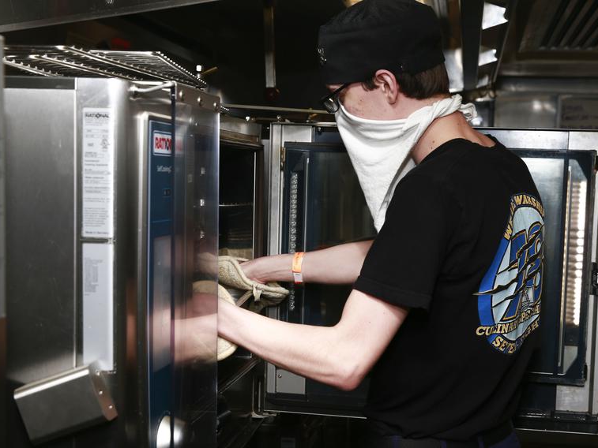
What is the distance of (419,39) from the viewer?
133cm

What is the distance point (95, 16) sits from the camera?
1309 mm

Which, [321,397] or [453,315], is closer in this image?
[453,315]

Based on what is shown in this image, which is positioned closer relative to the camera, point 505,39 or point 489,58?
point 505,39

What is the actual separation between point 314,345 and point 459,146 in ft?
1.58

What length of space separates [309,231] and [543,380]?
2.44 ft

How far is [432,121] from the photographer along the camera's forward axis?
1353mm

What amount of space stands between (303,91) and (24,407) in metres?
1.94

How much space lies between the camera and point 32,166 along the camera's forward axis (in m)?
0.93

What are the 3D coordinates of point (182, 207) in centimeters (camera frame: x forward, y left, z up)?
(105, 19, 3)

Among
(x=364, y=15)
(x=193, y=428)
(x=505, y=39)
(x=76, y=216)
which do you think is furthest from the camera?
(x=505, y=39)

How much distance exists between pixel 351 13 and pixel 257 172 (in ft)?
2.03

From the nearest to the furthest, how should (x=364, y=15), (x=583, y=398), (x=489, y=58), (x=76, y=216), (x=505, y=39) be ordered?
(x=76, y=216), (x=364, y=15), (x=583, y=398), (x=505, y=39), (x=489, y=58)

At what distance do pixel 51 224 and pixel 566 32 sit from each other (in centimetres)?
214

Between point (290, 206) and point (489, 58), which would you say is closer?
point (290, 206)

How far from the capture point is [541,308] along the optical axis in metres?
1.65

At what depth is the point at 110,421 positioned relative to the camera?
97 cm

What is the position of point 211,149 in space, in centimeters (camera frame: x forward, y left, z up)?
(116, 16, 13)

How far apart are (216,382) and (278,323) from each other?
0.16m

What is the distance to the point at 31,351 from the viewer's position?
0.95 meters

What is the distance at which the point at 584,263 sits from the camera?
1707 millimetres

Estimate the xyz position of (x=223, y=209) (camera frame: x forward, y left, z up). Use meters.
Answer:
(1.85, 0.21, 0.04)

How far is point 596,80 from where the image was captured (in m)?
3.98
